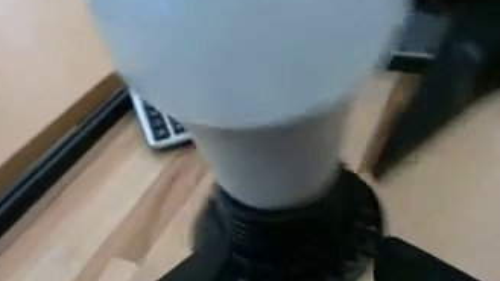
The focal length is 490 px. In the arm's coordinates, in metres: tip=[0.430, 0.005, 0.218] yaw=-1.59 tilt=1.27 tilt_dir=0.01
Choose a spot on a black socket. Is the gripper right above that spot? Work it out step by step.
Black socket: at (295, 236)
Going straight down, the gripper lands at: (306, 256)
Gap right in the picture: about -0.002 m
Gap up in the picture: about -0.001 m
Picture right, in the arm's axes = (cos(yaw), sin(yaw)) = (cos(-1.59), sin(-1.59)) = (-0.019, -1.000)
Picture up, in the arm's axes = (-sin(yaw), cos(yaw)) = (1.000, -0.019)
Move = gap right * picture right + gap up * picture up = -0.002 * (-0.019, -1.000) + (-0.001) * (1.000, -0.019) = (-0.001, 0.002) m
Target = tip + move = (0.430, 0.005) + (-0.001, 0.002) = (0.429, 0.007) m
Length of the move = sqrt((-0.001)^2 + 0.002^2) = 0.002 m
Lined up (within 0.02 m)? 0.002 < 0.02, so yes
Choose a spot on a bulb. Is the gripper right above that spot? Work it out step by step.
Bulb: at (242, 17)
Going straight down, the gripper lands at: (306, 256)
Gap right in the picture: about -0.007 m
Gap up in the picture: about -0.008 m (measured in the arm's xy plane; from this camera angle, the point appears above the landing spot)
Picture right, in the arm's axes = (cos(yaw), sin(yaw)) = (cos(-1.59), sin(-1.59)) = (-0.019, -1.000)
Picture up, in the arm's axes = (-sin(yaw), cos(yaw)) = (1.000, -0.019)
Move = gap right * picture right + gap up * picture up = -0.007 * (-0.019, -1.000) + (-0.008) * (1.000, -0.019) = (-0.008, 0.007) m
Target = tip + move = (0.430, 0.005) + (-0.008, 0.007) = (0.422, 0.012) m
Length of the move = sqrt((-0.008)^2 + 0.007^2) = 0.011 m
Lined up (within 0.02 m)? 0.011 < 0.02, so yes
